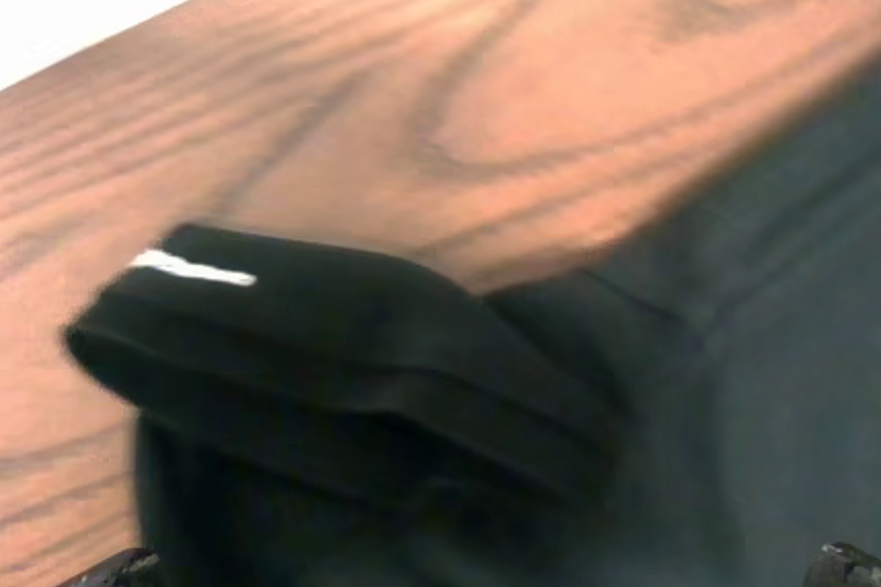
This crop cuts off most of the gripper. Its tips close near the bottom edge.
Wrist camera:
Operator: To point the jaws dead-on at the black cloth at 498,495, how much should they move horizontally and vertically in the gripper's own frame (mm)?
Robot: 4 millimeters to the right and 47 millimeters down
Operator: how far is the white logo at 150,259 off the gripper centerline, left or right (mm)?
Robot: 105 millimeters to the left
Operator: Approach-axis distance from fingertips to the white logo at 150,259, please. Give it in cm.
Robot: 12.8 centimeters
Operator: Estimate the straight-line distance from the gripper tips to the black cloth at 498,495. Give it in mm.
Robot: 91 millimeters
